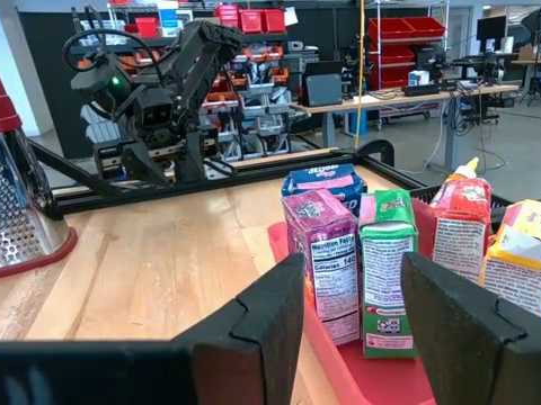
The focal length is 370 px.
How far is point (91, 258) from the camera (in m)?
0.46
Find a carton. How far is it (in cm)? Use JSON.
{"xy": [388, 230], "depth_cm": 23.7}
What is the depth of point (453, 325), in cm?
7.3
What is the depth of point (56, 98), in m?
3.56
